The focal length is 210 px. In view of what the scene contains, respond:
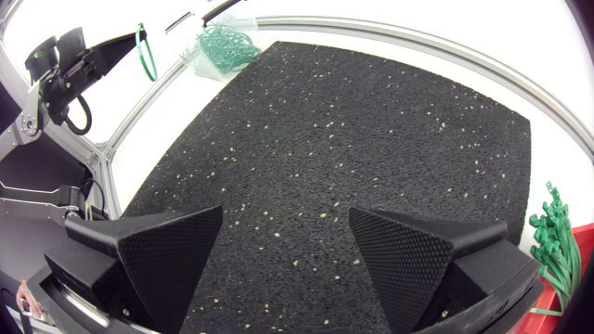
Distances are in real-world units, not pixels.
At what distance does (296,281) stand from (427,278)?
0.625 ft

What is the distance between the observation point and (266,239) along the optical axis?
0.24 meters

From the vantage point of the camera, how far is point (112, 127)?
56.1 cm

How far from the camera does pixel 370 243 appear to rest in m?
0.08

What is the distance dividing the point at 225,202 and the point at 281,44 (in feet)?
1.31

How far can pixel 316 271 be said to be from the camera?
0.665 feet

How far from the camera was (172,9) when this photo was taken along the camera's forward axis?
535 millimetres

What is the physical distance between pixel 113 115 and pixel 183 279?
78.0cm

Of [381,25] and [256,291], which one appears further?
[381,25]

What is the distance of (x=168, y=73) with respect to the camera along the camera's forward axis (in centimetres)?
62.5

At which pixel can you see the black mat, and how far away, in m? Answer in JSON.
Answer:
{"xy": [353, 130], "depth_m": 0.280}

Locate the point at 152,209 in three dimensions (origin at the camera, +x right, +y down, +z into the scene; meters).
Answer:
(-0.257, 0.100, 0.332)

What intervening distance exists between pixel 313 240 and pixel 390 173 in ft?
0.40

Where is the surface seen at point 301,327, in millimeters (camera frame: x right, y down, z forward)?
(14, 184, 171)

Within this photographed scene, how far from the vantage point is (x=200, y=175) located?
1.086 ft

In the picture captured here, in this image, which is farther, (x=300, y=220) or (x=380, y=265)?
(x=300, y=220)

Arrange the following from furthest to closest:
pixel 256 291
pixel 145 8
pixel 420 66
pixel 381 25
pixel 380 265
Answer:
pixel 145 8, pixel 381 25, pixel 420 66, pixel 256 291, pixel 380 265

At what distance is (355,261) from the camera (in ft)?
0.64
